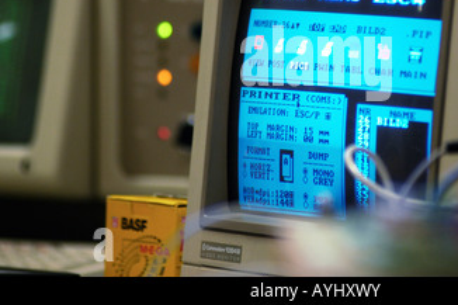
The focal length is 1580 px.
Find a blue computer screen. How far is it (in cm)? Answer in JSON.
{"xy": [333, 76], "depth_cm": 128.7}
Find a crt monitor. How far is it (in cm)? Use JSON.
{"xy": [340, 56], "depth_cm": 128.4}
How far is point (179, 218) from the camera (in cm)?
139.3
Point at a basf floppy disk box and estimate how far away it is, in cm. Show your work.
Location: (145, 235)
Edge pixels: (139, 276), (152, 196)
Apparent span = √((152 − 139)² + (276 − 196)²) = 81 px
Actual span ≈ 7.2 cm
Depth = focal length × actual span / apparent span = 1580 × 7.2 / 81 = 140.4 cm
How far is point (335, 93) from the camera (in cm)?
128.9
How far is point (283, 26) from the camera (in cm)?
131.6
